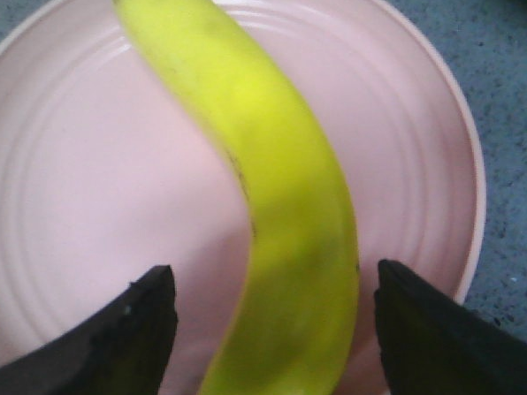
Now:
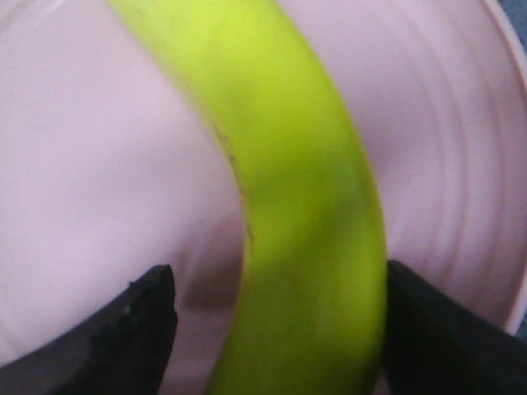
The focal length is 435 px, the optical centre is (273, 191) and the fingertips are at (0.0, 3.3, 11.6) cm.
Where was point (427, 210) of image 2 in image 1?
[396, 220]
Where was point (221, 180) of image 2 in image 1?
[233, 200]
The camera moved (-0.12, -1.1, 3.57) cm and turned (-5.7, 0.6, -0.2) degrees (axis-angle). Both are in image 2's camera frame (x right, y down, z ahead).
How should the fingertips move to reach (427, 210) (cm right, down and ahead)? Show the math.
Match in image 1: (396, 220)
Lens distortion: small
Corrected for the turn = (396, 220) rotated by (5.7, -0.6, 0.2) degrees = (391, 177)
Parallax in x = 391 - 427 = -36 px
Pixels from centre = 391 - 273 = 118 px
Depth = (focal length * move right - pixels from centre * move ahead) / parallax = (435 * (-0.12) - 118 * 3.57) / (-36) = (-52.2 - 421.26) / (-36) = -473.46 / (-36) = 13.2 cm
Right of the camera = (x - centre x) * depth / focal length = (427 - 273) * 13.2 / 435 = 4.7 cm
Down from the camera = (y - centre y) * depth / focal length = (210 - 191) * 13.2 / 435 = 0.6 cm
Offset = (right, down, depth) - fingertips = (4.7, 0.6, 13.2) - (0.0, 3.3, 11.6) = (4.7, -2.7, 1.6) cm
Is that point where the fingertips would close? no
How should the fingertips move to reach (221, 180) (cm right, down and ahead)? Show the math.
Match in image 1: (233, 200)
Lens distortion: small
Corrected for the turn = (233, 200) rotated by (5.7, -0.6, 0.2) degrees = (228, 156)
Parallax in y = 156 - 180 = -24 px
Pixels from centre = 156 - 191 = -35 px
Depth = (focal length * move down - pixels from centre * move ahead) / parallax = (435 * (-1.1) - (-35) * 3.57) / (-24) = (-478.5 - (-124.95)) / (-24) = -353.55 / (-24) = 14.7 cm
Right of the camera = (x - centre x) * depth / focal length = (221 - 273) * 14.7 / 435 = -1.8 cm
Down from the camera = (y - centre y) * depth / focal length = (180 - 191) * 14.7 / 435 = -0.4 cm
Offset = (right, down, depth) - fingertips = (-1.8, -0.4, 14.7) - (0.0, 3.3, 11.6) = (-1.8, -3.7, 3.1) cm
Is that point where the fingertips would close? no
